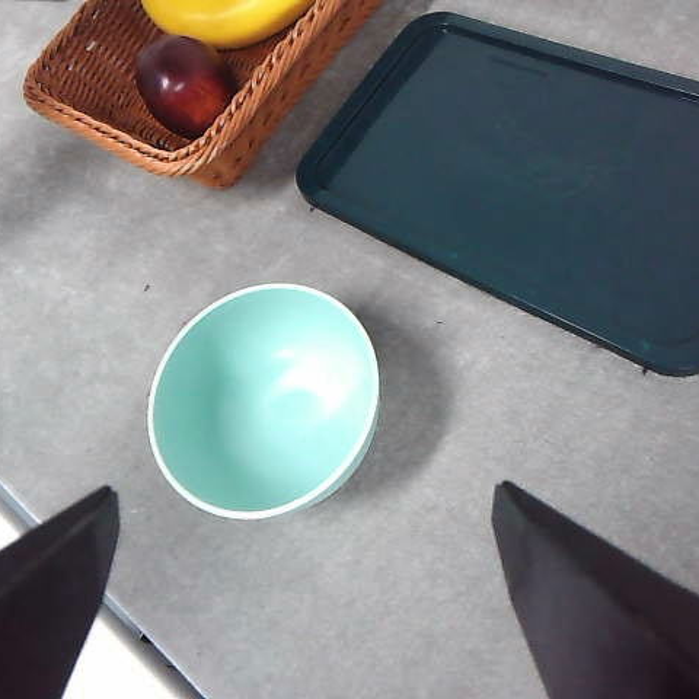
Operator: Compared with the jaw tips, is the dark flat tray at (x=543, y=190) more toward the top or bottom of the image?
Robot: top
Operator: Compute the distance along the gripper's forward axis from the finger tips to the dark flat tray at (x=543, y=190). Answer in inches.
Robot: 10.9
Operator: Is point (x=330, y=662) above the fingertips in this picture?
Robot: no
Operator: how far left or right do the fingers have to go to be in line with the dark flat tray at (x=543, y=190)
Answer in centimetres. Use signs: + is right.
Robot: 13.5
